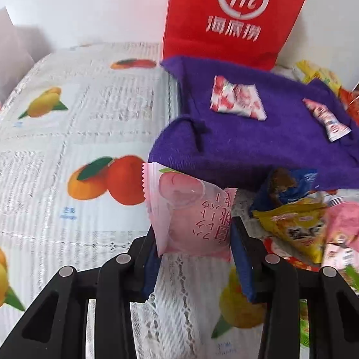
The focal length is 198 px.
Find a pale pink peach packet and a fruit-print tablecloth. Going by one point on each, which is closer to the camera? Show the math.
Pale pink peach packet: pixel (190, 204), depth ≈ 11.3 cm
Fruit-print tablecloth: pixel (50, 147), depth ≈ 17.7 cm
Comparison: 11.3 < 17.7
Closer to the camera: pale pink peach packet
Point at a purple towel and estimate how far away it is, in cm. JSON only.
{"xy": [257, 141], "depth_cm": 23.6}
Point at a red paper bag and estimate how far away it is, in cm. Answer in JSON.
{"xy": [232, 6], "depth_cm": 22.8}
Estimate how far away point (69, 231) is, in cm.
13.9
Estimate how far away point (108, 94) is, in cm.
24.0
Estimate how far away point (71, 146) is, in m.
0.18
